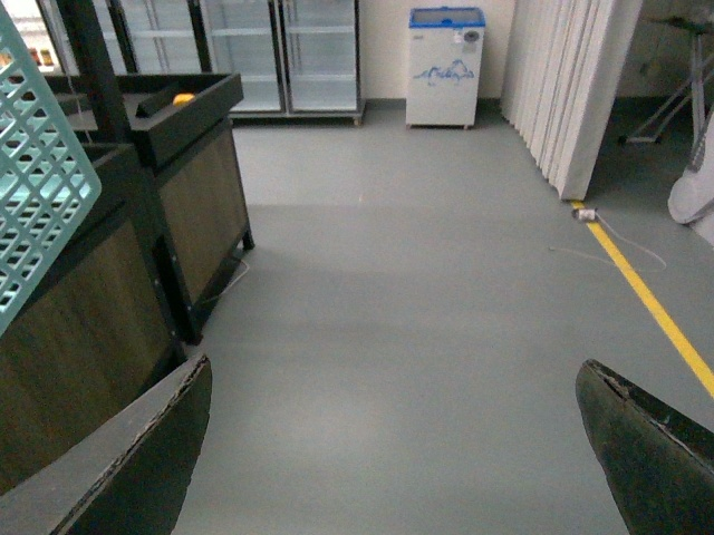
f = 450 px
<question>how far is point column 176, row 478 from point column 585, row 397 in real life
Use a full sentence.</question>
<answer>Taking depth into account, point column 585, row 397 and point column 176, row 478 are 0.086 metres apart.</answer>
<question>I need to know which is nearer the camera, point column 61, row 217 or point column 585, row 397. Use a full sentence.</question>
<answer>Of point column 61, row 217 and point column 585, row 397, the shallower in depth is point column 585, row 397.</answer>
<question>From this vantage point, how far off is point column 647, row 422? Tell me briefly.</question>
<answer>Point column 647, row 422 sits 0.078 metres from the camera.</answer>
